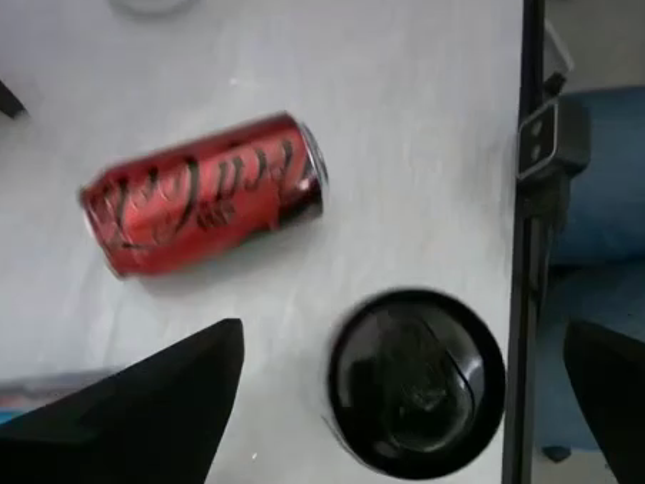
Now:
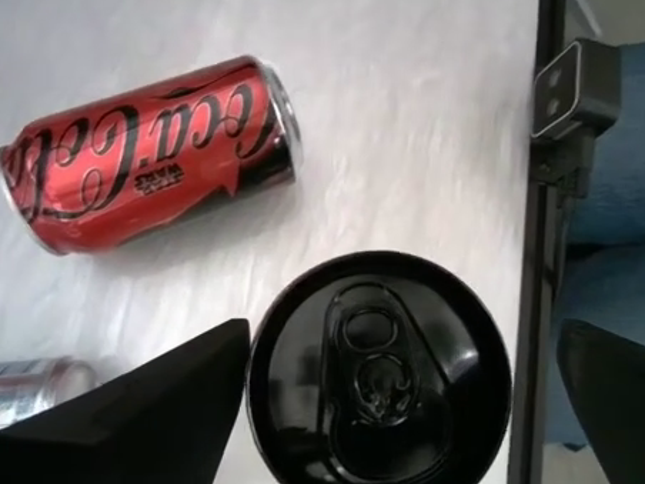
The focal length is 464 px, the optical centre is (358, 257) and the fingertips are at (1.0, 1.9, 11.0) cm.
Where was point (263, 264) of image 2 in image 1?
[292, 287]
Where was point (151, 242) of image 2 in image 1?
[200, 268]
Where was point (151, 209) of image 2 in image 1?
[207, 242]
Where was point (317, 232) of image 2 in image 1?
[338, 258]
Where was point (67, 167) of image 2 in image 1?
[142, 207]
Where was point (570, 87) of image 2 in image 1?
[549, 139]
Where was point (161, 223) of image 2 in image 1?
[213, 253]
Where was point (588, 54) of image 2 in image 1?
[563, 113]
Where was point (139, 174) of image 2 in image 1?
[200, 214]
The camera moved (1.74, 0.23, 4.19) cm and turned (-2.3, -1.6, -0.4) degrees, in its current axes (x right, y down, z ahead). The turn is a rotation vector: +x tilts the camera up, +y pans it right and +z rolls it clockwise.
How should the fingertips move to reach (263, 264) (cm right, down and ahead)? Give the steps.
In image 1: (292, 287)
Lens distortion: small
Without the rotation = (292, 287) rotated by (2.3, 1.6, 0.4) degrees = (305, 268)
Disparity in x = 305 - 263 = 42 px
Pixels from centre = 305 - 358 = -53 px
Depth = (focal length * move right - pixels from centre * move ahead) / disparity = (464 * 1.74 - (-53) * 4.19) / 42 = (807.36 - (-222.07)) / 42 = 1029.43 / 42 = 24.5 cm
Right of the camera = (x - centre x) * depth / focal length = (263 - 358) * 24.5 / 464 = -5.0 cm
Down from the camera = (y - centre y) * depth / focal length = (264 - 257) * 24.5 / 464 = 0.4 cm
Offset = (right, down, depth) - fingertips = (-5.0, 0.4, 24.5) - (1.0, 1.9, 11.0) = (-6.0, -1.5, 13.5) cm
Between the fingers? no
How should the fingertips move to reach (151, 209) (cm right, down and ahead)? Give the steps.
In image 1: (207, 242)
Lens distortion: small
Without the rotation = (207, 242) rotated by (2.3, 1.6, 0.4) degrees = (221, 223)
Disparity in x = 221 - 151 = 70 px
Pixels from centre = 221 - 358 = -137 px
Depth = (focal length * move right - pixels from centre * move ahead) / disparity = (464 * 1.74 - (-137) * 4.19) / 70 = (807.36 - (-574.03)) / 70 = 1381.39 / 70 = 19.7 cm
Right of the camera = (x - centre x) * depth / focal length = (151 - 358) * 19.7 / 464 = -8.8 cm
Down from the camera = (y - centre y) * depth / focal length = (209 - 257) * 19.7 / 464 = -2.0 cm
Offset = (right, down, depth) - fingertips = (-8.8, -2.0, 19.7) - (1.0, 1.9, 11.0) = (-9.8, -3.9, 8.7) cm
Between the fingers? no
